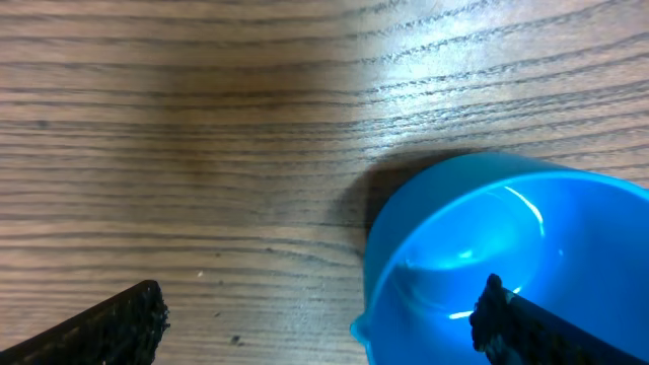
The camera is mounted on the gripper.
Q1. Tell me how far into the scene pixel (x=176, y=155) sits, measured from the camera. [cm] Round it. Leave out the unit.
A1. 13

Q2. Depth estimate for pixel (x=263, y=211), please. [cm] Round it. Leave out the unit.
A2. 13

Q3. Guess how far pixel (x=109, y=185) is from the lens. [cm] Round it. Leave out the unit.
A3. 13

Q4. What depth does the camera see pixel (x=245, y=247) at? [cm] Round it. Leave out the unit.
A4. 14

Q5. Work out how far pixel (x=404, y=315) is from the camera's viewpoint. [cm] Round it. Leave out the unit.
A5. 13

